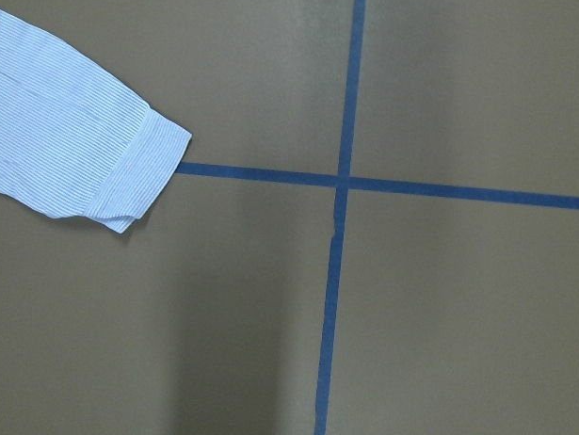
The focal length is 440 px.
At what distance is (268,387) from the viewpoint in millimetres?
345

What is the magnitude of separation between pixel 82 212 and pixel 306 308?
202 mm

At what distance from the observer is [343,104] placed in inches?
14.22

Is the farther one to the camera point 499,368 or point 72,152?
point 72,152

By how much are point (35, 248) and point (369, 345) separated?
0.950 ft

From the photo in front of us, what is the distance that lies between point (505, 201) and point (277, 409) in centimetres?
24.4

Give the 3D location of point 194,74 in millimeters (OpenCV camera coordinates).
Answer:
(-81, -122, 372)

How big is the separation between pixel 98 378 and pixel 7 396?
8.0cm

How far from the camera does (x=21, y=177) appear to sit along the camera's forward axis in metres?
0.372

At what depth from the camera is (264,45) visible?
0.370m

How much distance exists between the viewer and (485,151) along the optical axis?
0.350 m

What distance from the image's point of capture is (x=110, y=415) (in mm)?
351

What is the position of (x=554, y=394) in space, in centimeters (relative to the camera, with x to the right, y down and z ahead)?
(20.2, 13.5, 33.1)

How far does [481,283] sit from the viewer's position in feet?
1.122

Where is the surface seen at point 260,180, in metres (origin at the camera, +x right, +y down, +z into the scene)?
(-0.024, -0.031, 0.360)

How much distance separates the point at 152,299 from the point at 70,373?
0.090 metres

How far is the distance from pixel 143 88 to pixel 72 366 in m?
0.240

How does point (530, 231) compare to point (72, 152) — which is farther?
point (72, 152)

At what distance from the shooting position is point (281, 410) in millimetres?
343

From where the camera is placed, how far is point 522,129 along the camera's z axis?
0.350 m
